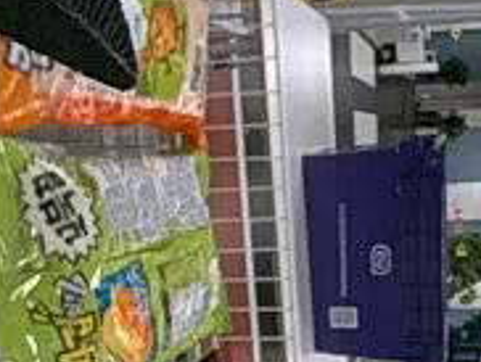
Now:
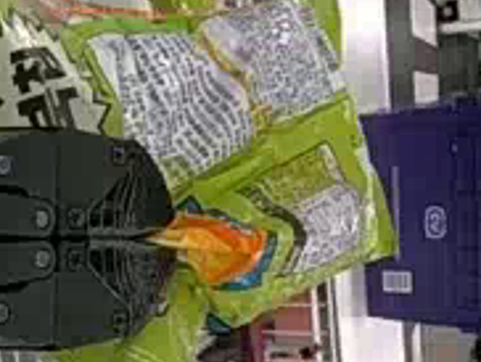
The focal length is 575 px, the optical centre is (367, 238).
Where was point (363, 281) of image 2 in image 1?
[310, 317]
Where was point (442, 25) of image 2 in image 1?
[381, 66]
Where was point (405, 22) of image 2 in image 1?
[346, 65]
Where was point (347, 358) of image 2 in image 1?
out of view
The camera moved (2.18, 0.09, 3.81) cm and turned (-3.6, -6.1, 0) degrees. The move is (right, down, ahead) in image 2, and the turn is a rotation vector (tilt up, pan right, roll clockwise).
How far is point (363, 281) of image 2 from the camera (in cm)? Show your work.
Match in image 1: (310, 317)
Lens distortion: small
Without the rotation = (310, 317) rotated by (3.6, 6.1, 0) degrees = (372, 280)
Shift in x = 372 - 363 = 9 px, too small to triangulate
Estimated depth ≈ 135.0 cm
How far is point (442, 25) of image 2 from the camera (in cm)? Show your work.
Match in image 1: (381, 66)
Lens distortion: small
Without the rotation = (381, 66) rotated by (3.6, 6.1, 0) degrees = (444, 24)
Shift in x = 444 - 442 = 2 px, too small to triangulate
Estimated depth ≈ 791.3 cm
